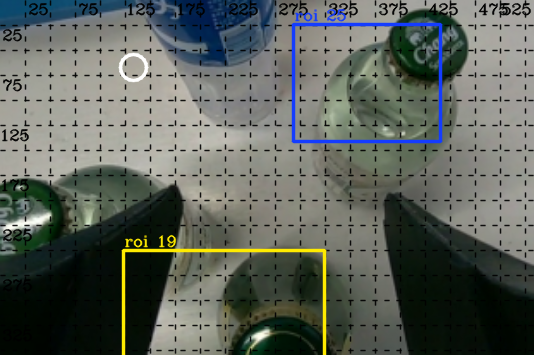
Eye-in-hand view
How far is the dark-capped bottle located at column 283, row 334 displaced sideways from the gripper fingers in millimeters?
right: 3
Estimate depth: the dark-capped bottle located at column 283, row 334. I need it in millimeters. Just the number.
96
